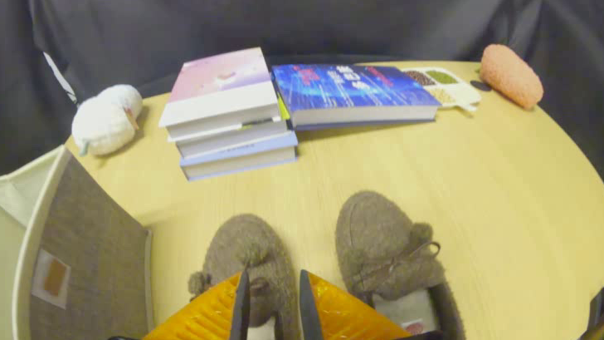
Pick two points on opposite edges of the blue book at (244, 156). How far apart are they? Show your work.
Physical size ≈ 17.3 cm
Opposite edges: (183, 172), (296, 144)
Apparent size = sqrt((296 - 183)^2 + (172 - 144)^2) = 116 px
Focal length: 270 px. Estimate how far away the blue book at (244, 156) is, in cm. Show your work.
Distance from the camera = focal length * physical size / apparent size = 270 * 17.3 / 116 = 40.3 cm
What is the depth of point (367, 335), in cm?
7.7
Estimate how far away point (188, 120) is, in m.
0.340
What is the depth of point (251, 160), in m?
0.396
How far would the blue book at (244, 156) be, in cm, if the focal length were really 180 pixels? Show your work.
Distance from the camera = focal length * physical size / apparent size = 180 * 17.3 / 116 = 26.8 cm
